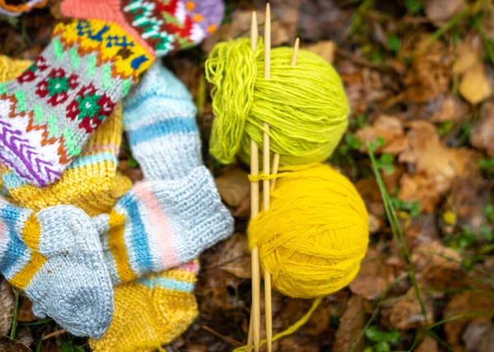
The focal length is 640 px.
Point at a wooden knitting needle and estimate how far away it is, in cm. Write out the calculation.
Pixel: (276, 155)
Opposite edges: (271, 189), (297, 38)
Size in pixels = sqrt((297 - 271)^2 + (189 - 38)^2) = 153 px
True size: about 11.3 cm
Distance from the camera = focal length * true size / size in pixels = 640 * 11.3 / 153 = 47.3 cm
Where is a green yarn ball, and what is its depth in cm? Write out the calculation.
Pixel: (275, 103)
Opposite edges: (207, 80), (346, 126)
Size in pixels = sqrt((346 - 207)^2 + (126 - 80)^2) = 146 px
True size: about 10.5 cm
Distance from the camera = focal length * true size / size in pixels = 640 * 10.5 / 146 = 46.0 cm
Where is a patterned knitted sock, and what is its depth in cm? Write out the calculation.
Pixel: (163, 224)
Opposite edges: (105, 254), (219, 196)
Size in pixels = sqrt((219 - 105)^2 + (254 - 196)^2) = 128 px
True size: about 9.6 cm
Distance from the camera = focal length * true size / size in pixels = 640 * 9.6 / 128 = 48.0 cm
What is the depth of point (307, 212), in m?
0.45
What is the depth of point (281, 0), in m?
0.55
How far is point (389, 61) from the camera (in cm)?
56.0
